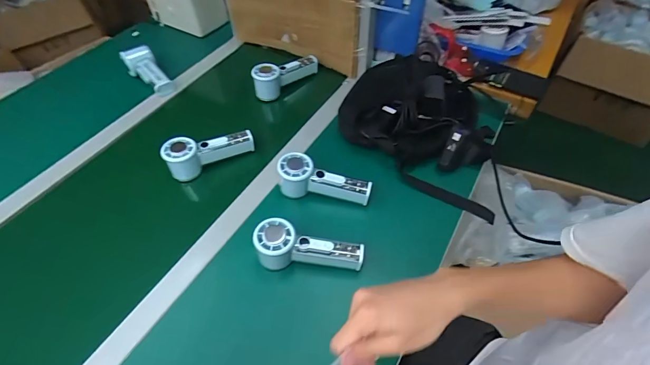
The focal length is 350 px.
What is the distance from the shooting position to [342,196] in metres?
0.572

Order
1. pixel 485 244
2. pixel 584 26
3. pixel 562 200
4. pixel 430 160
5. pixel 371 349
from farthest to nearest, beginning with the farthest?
pixel 584 26, pixel 562 200, pixel 485 244, pixel 430 160, pixel 371 349

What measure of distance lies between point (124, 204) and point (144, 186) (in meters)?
0.052

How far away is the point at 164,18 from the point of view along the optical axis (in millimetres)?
921

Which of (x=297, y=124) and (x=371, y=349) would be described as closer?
(x=371, y=349)

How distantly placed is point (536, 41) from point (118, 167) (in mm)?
914

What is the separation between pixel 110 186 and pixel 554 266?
727mm

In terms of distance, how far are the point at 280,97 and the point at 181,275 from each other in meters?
0.438

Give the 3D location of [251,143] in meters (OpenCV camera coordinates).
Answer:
(-0.136, -0.073, 0.647)

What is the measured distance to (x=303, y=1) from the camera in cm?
69.8

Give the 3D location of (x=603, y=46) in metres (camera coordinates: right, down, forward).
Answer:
(1.123, -0.550, 1.404)

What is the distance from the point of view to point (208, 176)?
2.130 feet

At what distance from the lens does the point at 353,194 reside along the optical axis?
0.560 metres

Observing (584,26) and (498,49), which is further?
(584,26)

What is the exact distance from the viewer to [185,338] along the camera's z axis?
0.472 meters

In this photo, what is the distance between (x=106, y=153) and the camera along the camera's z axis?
2.125 ft

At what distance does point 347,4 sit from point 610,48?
1.347 m

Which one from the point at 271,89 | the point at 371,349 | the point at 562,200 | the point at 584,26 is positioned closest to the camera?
the point at 371,349

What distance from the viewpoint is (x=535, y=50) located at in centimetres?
77.3

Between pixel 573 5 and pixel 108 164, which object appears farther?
pixel 573 5

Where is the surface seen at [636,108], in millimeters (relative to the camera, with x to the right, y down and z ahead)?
(1313, -310, 1467)

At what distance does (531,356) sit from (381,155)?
14.24 inches

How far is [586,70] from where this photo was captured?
1427mm
